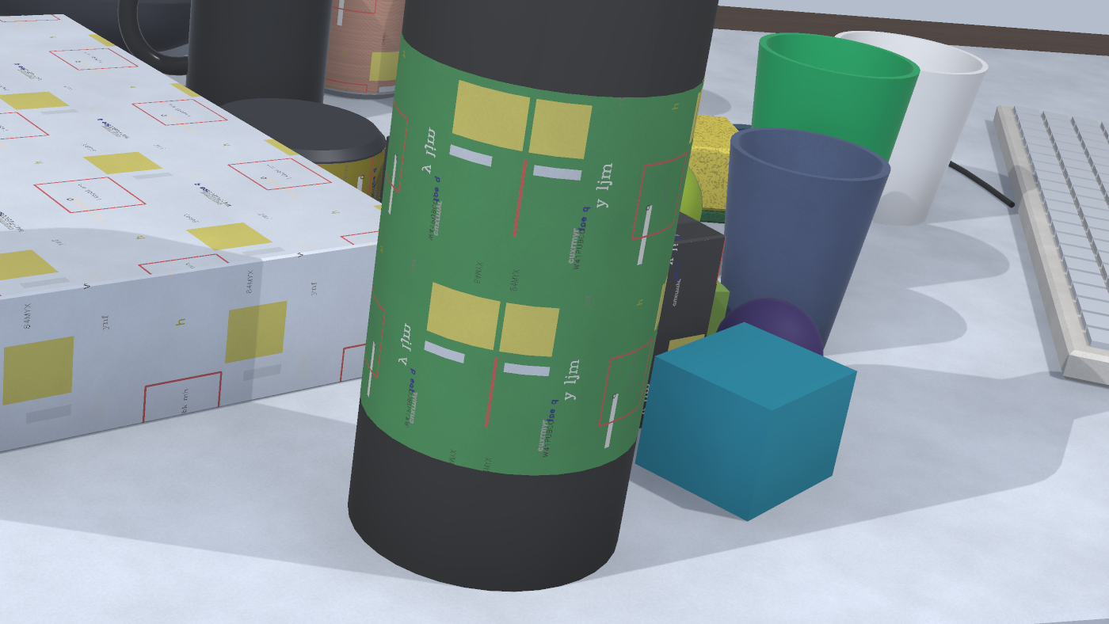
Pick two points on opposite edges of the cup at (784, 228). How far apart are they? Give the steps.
Physical size ≈ 5.7 cm
Opposite edges: (725, 209), (859, 253)
Size in pixels = √((859 - 725)² + (253 - 209)²) = 141 px
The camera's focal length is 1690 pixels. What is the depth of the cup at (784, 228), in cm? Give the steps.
Distance = focal length · physical size / size in pixels = 1690 · 5.7 / 141 = 68.3 cm
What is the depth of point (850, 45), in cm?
78.3
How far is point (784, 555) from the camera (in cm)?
55.1
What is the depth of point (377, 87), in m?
0.956
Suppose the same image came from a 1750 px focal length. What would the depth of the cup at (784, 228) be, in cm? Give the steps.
Distance = focal length · physical size / size in pixels = 1750 · 5.7 / 141 = 70.7 cm
